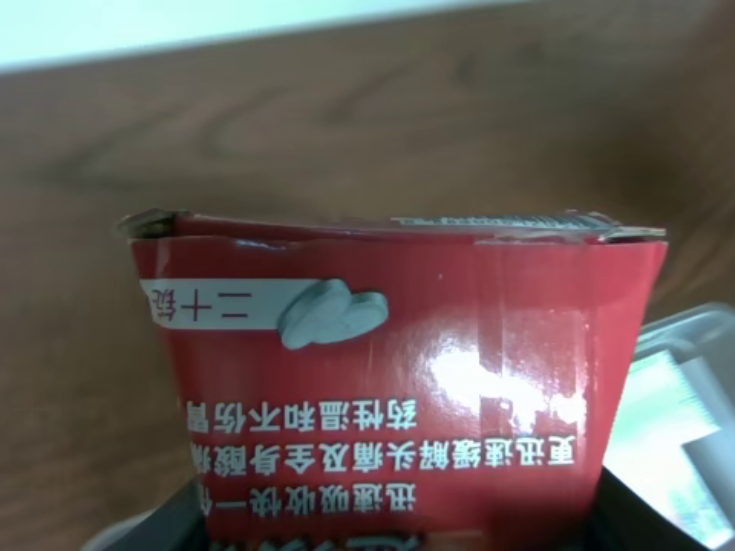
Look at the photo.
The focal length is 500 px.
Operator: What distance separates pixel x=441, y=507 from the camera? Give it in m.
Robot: approximately 0.064 meters
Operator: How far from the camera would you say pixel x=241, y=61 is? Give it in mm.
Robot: approximately 411 millimeters
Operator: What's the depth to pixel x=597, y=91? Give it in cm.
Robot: approximately 49.1 centimeters
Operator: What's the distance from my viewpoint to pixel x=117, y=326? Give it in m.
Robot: approximately 0.293 meters
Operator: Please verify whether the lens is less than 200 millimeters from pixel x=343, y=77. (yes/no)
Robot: no
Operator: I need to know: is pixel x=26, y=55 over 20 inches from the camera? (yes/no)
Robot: no
